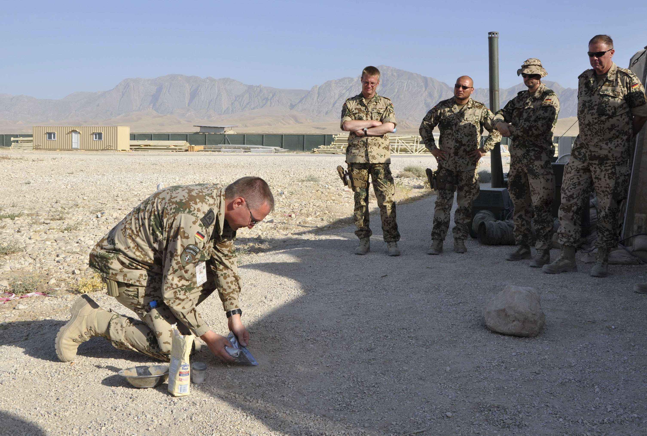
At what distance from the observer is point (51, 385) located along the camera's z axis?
3.59 metres

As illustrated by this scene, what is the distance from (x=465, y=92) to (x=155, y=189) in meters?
9.44

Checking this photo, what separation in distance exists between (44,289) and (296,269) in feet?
8.93

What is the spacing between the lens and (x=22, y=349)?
4.21 meters

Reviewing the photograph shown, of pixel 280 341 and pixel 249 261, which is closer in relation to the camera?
pixel 280 341

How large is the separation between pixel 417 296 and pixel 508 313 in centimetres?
115

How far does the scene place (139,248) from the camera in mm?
3635

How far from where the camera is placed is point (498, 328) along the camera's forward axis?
4270 millimetres

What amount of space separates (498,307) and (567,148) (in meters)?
12.4

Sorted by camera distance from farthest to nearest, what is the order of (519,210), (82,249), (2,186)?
(2,186) > (82,249) > (519,210)

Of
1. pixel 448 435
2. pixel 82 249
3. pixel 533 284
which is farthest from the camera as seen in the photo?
pixel 82 249

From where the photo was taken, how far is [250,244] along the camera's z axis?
887 cm

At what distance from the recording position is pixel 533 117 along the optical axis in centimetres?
612

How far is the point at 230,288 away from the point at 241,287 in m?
0.23

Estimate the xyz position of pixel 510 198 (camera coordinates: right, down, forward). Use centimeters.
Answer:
(248, -26, 771)

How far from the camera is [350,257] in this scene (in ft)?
23.1

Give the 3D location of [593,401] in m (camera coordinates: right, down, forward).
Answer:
(1.51, 1.03, 3.25)

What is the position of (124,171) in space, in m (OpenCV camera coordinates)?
(-6.62, -1.54, 19.23)

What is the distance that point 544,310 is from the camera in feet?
15.6

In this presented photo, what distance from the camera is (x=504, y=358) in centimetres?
387

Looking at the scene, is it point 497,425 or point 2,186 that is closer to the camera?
point 497,425

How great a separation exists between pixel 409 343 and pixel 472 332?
0.52 m

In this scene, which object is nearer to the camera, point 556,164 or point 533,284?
point 533,284
